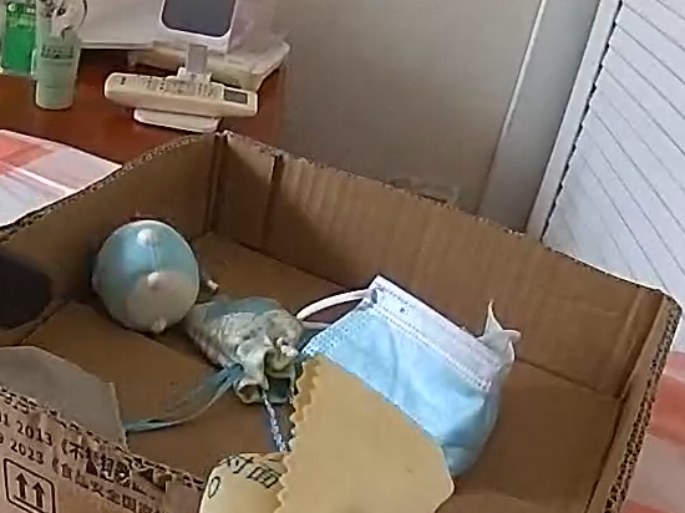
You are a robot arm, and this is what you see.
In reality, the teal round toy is 4.8 cm wide.
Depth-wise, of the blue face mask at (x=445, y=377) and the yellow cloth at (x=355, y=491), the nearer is the yellow cloth.
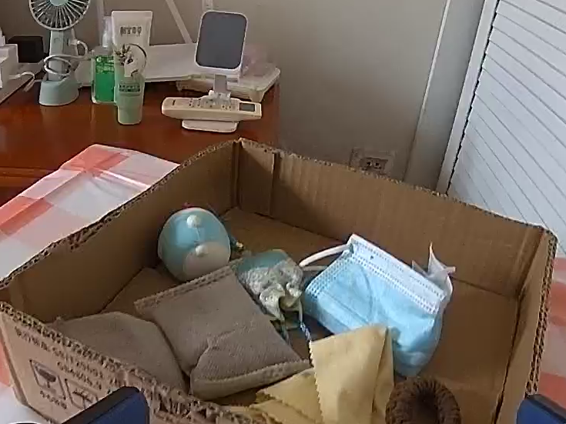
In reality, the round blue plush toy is 4.6 cm wide.
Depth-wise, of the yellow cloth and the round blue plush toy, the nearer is the yellow cloth.
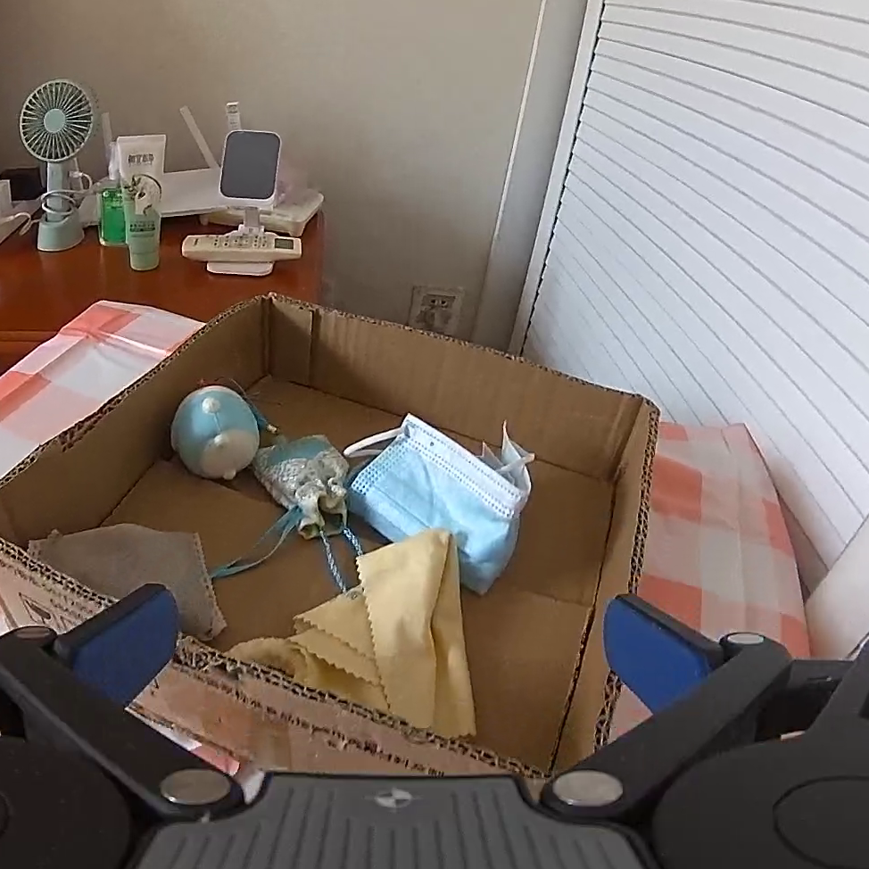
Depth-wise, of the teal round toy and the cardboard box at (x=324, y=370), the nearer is the teal round toy.
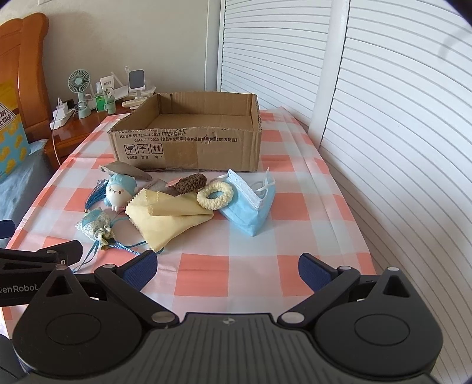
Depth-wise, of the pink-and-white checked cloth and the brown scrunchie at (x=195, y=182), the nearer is the pink-and-white checked cloth.
